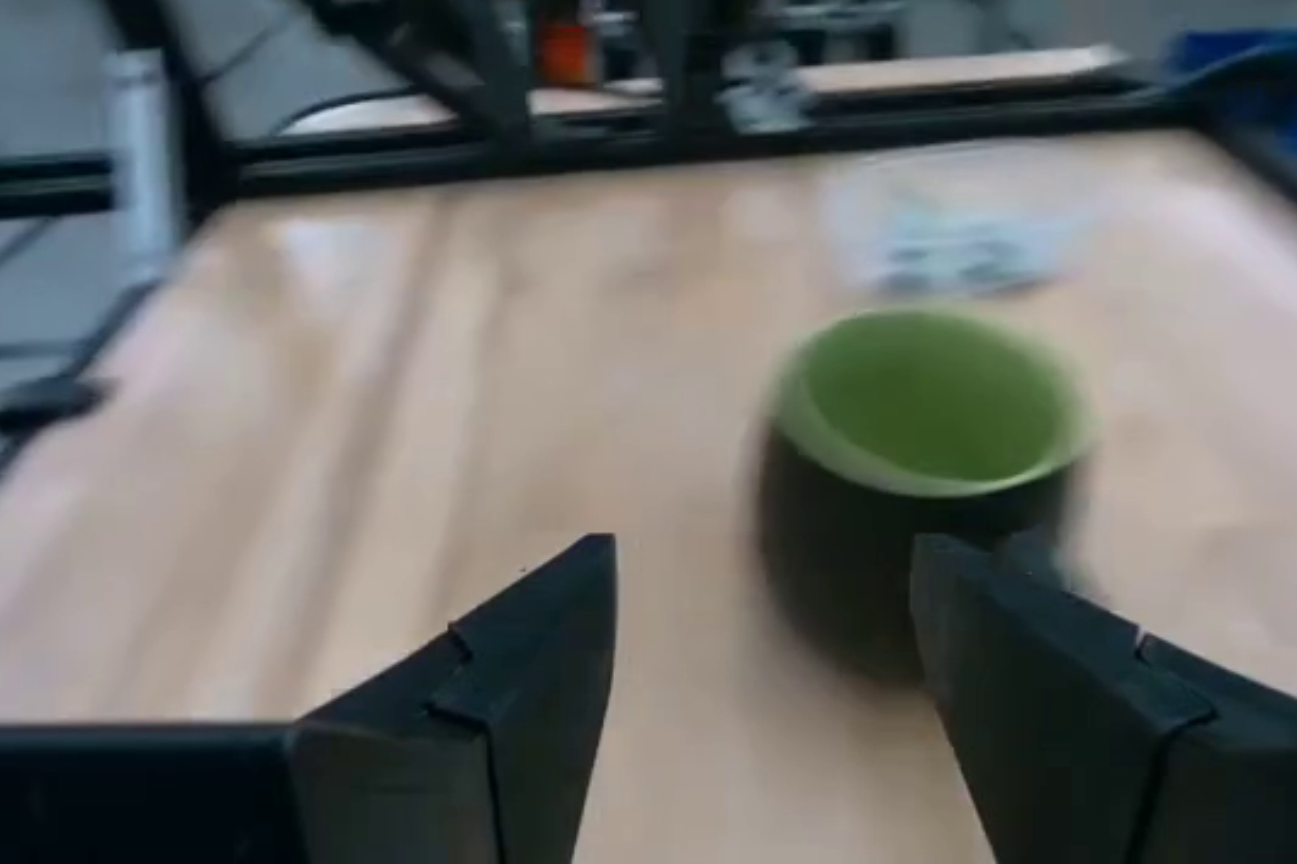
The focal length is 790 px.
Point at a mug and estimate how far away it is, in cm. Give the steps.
Location: (928, 429)
Edge pixels: (776, 600), (1025, 339)
Span in the image = √((1025 − 776)² + (600 − 339)²) = 361 px
Real span ≈ 11.2 cm
Distance from the camera = focal length × real span / span in the image = 790 × 11.2 / 361 = 24.5 cm
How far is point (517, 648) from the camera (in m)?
0.07
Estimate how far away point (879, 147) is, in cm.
58.7
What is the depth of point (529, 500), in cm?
34.3
